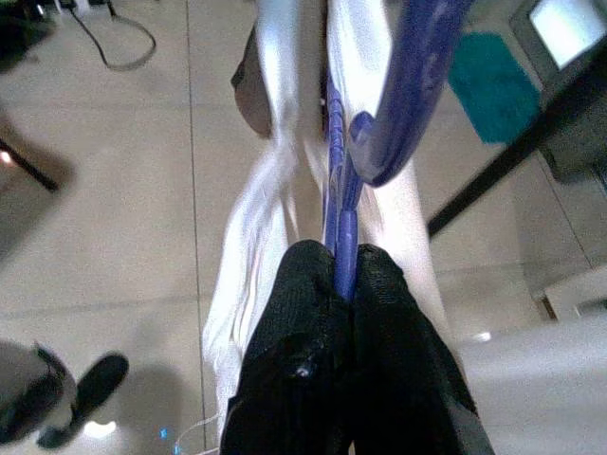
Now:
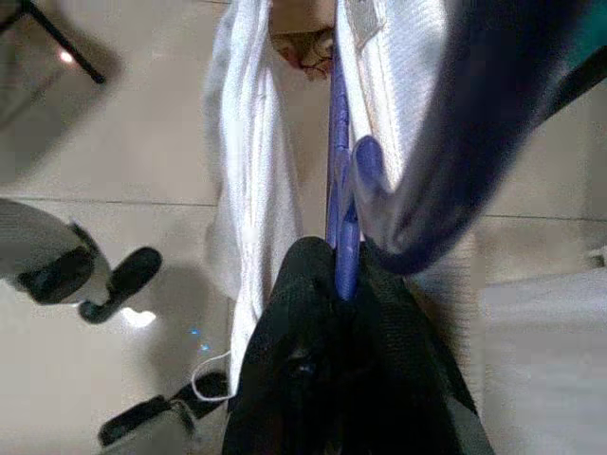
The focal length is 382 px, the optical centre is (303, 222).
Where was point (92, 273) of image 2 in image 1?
[60, 400]
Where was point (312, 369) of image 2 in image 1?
on the gripper
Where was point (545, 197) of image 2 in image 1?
[487, 249]
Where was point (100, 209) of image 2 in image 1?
[57, 319]
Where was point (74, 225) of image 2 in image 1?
[39, 349]
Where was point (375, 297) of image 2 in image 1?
on the gripper
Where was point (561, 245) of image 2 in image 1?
[509, 292]
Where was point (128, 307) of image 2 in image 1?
[92, 421]
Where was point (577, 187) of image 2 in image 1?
[511, 236]
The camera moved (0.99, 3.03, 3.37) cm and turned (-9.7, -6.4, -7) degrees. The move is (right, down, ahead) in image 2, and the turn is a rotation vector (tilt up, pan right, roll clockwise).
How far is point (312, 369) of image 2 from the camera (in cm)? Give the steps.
Match in image 1: it moves with the camera, so can't triangulate
Depth by eye ≈ 6.0 cm
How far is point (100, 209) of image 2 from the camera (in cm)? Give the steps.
Match in image 1: (57, 319)
Lens distortion: small
With the camera's turn undone = (57, 319) rotated by (9.7, 6.4, 7) degrees = (113, 223)
Parallax in y = 223 − 209 = 14 px
Pixels from centre = 223 − 222 = 1 px
Depth = (focal length × move down − pixels from centre × move ahead) ÷ parallax = (382 × 3.03 − 1 × 3.37) ÷ 14 = (1157.46 − 3.37) ÷ 14 = 1154.09 ÷ 14 = 82.4 cm
